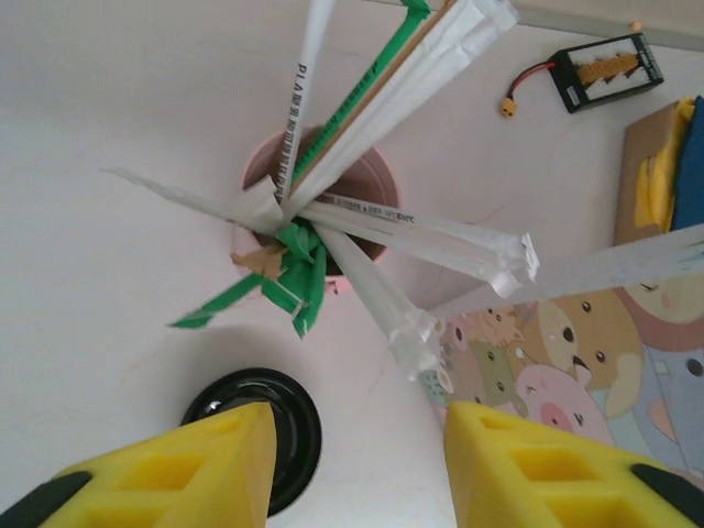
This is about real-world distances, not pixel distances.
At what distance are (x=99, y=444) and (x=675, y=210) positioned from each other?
0.53m

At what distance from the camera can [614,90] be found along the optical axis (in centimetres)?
47.9

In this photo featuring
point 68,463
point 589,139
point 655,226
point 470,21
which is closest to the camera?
point 470,21

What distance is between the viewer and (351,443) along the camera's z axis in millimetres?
333

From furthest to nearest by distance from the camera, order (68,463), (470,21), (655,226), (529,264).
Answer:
(655,226), (68,463), (470,21), (529,264)

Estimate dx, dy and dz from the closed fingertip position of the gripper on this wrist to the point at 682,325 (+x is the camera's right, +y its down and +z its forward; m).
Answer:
(0.111, -0.014, 0.053)

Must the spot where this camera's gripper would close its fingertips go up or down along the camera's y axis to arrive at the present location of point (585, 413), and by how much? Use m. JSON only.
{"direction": "down", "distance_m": 0.032}

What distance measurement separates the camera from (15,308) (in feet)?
0.93

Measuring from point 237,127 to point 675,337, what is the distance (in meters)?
0.32

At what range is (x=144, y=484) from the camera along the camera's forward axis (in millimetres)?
67

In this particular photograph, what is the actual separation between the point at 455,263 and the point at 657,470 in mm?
142

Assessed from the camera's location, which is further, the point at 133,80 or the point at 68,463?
the point at 133,80

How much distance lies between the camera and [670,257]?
0.16 m

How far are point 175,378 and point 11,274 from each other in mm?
129

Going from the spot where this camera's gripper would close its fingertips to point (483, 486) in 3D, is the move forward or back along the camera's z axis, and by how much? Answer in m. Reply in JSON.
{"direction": "back", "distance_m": 0.026}

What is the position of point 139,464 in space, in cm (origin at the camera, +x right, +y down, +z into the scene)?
(-3.4, 3.2, 6.8)

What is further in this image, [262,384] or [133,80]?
[133,80]

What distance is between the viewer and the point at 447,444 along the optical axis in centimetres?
9.2

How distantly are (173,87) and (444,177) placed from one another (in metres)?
0.25

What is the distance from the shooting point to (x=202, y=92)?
353 mm

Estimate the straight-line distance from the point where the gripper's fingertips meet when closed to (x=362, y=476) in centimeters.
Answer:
26.9

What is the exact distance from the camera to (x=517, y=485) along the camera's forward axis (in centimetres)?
5.9

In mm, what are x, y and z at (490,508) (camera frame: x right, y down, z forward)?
(21, 37, 65)

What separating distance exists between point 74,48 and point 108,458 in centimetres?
37.3

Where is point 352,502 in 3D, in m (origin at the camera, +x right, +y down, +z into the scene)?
(0.000, 0.180, 0.324)

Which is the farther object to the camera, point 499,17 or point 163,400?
point 163,400

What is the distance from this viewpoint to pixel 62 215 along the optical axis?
304 mm
